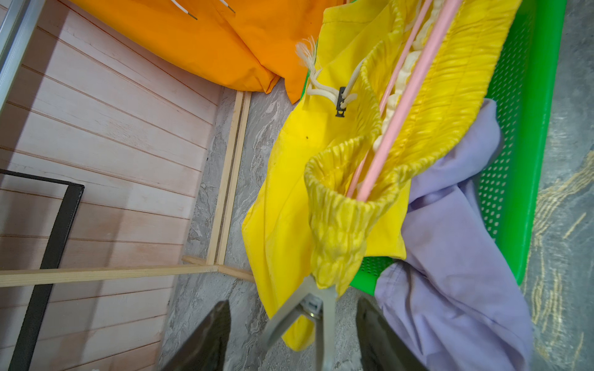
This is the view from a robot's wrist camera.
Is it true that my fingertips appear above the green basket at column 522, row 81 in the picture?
no
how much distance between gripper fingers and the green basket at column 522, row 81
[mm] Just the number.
285
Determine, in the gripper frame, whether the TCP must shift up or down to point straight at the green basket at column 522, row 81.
up
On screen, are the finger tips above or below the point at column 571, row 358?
above
